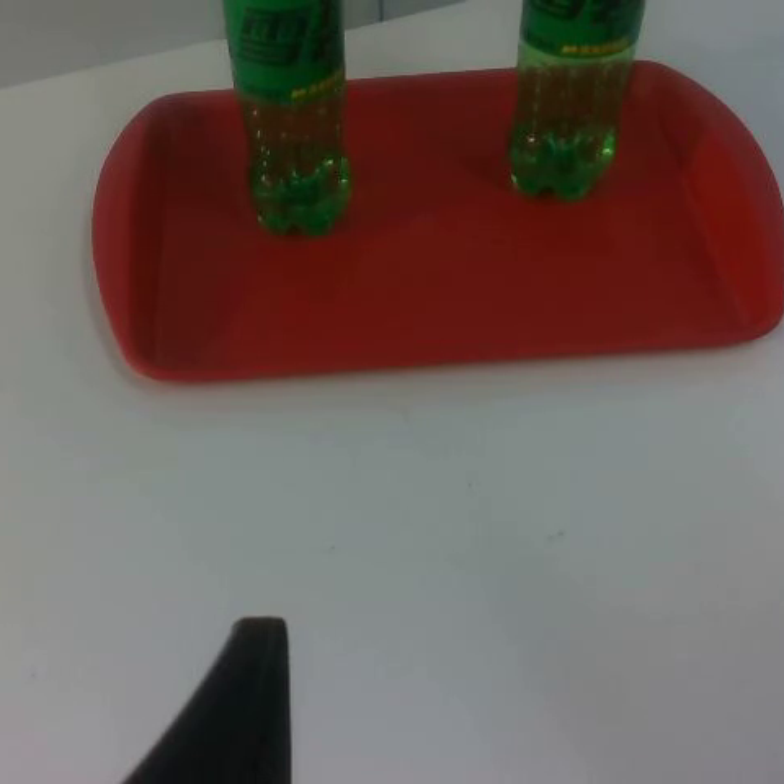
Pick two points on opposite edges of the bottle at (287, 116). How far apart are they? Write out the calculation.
True size ≈ 5.3 cm
Opposite edges: (243, 119), (341, 114)
Size in pixels = √((341 - 243)² + (119 - 114)²) = 98 px
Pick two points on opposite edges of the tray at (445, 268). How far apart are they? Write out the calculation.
True size ≈ 37.7 cm
Opposite edges: (94, 243), (779, 197)
Size in pixels = √((779 - 94)² + (243 - 197)²) = 687 px
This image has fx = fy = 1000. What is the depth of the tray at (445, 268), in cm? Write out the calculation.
Depth = focal length × true size / size in pixels = 1000 × 37.7 / 687 = 54.9 cm
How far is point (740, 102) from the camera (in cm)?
65.8
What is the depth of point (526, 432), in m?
0.494
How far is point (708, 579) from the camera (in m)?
0.438
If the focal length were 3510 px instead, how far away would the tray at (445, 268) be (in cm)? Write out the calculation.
Depth = focal length × true size / size in pixels = 3510 × 37.7 / 687 = 192.6 cm
